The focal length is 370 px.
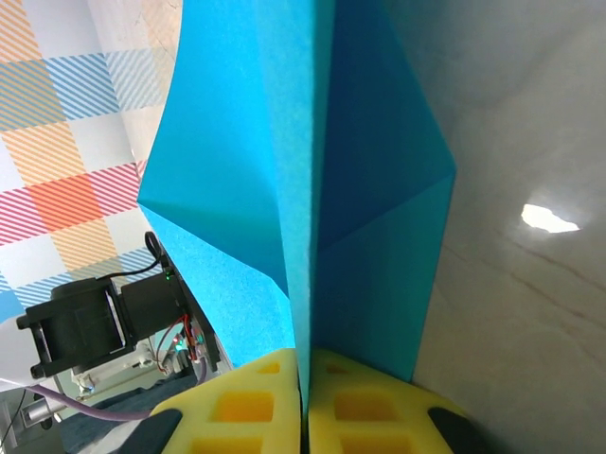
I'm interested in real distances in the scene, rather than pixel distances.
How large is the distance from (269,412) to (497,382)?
0.040 metres

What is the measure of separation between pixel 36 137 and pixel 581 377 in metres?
0.673

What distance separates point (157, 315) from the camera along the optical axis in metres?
0.393

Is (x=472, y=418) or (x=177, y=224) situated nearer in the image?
(x=472, y=418)

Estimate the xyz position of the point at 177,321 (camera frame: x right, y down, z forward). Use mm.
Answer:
(-132, 102, 406)

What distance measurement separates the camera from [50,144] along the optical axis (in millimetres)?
559

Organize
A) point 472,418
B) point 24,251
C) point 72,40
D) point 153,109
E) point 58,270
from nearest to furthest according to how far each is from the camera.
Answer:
1. point 472,418
2. point 153,109
3. point 72,40
4. point 24,251
5. point 58,270

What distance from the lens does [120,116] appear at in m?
0.593

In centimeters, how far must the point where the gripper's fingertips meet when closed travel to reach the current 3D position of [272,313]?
1.8

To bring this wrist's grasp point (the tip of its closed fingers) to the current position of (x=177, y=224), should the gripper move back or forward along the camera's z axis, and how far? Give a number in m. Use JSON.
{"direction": "forward", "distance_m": 0.028}

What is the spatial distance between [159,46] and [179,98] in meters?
0.092

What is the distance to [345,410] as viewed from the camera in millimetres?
69

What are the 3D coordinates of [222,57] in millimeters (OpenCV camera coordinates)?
(-20, -45, 96)

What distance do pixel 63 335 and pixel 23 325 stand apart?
1.33 inches

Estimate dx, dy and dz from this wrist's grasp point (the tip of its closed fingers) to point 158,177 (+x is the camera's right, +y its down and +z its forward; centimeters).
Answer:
(-4.8, -5.2, 3.1)

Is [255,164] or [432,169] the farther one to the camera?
[255,164]

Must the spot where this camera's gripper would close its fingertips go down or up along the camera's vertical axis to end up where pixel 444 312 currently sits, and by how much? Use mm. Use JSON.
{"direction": "up", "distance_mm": 22}

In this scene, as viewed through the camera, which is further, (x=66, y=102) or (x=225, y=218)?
(x=66, y=102)

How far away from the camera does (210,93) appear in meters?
0.104

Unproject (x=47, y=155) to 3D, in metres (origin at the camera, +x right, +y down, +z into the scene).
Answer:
(-0.384, -0.112, 0.564)

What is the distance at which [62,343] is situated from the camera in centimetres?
34.1

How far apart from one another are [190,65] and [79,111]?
0.558 metres

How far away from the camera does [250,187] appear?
10.4 centimetres

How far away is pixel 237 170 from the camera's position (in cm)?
10.6

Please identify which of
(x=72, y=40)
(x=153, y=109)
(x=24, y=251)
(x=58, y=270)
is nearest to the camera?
(x=153, y=109)

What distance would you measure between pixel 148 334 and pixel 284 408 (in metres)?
0.373

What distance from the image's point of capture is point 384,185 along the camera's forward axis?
0.061 m
